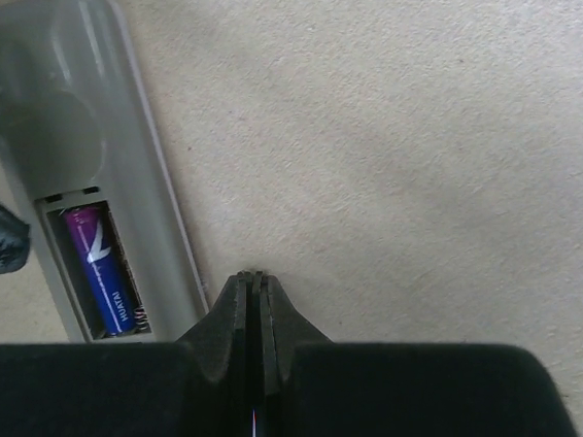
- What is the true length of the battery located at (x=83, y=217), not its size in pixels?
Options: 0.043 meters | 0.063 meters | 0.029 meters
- 0.043 meters
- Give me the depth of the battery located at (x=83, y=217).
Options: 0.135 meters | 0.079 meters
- 0.135 meters
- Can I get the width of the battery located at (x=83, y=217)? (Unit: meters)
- 0.011 meters.
